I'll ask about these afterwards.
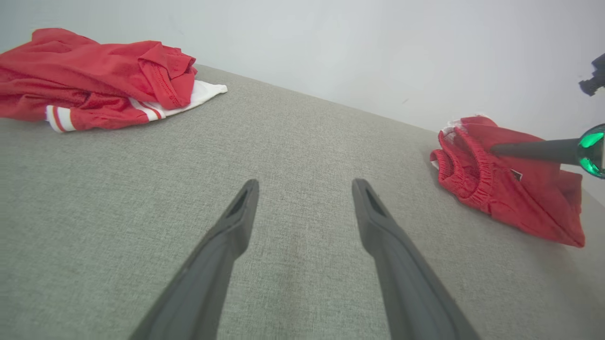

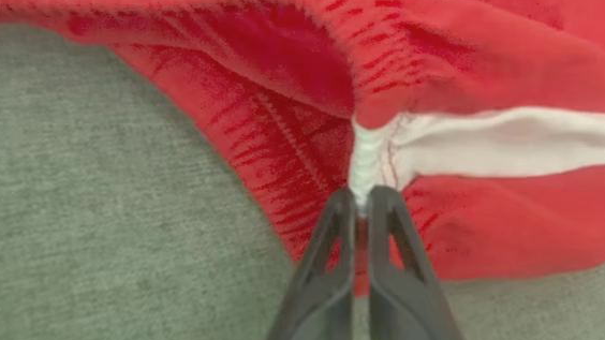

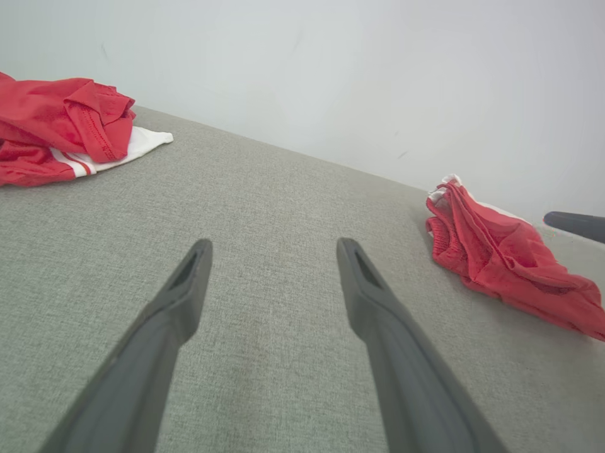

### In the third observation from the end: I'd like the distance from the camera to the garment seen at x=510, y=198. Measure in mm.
About 246 mm

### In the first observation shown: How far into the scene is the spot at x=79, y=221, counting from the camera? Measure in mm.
About 160 mm

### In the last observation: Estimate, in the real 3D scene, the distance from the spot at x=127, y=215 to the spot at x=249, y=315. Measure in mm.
About 129 mm

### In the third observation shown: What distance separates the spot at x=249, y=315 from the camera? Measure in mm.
About 200 mm

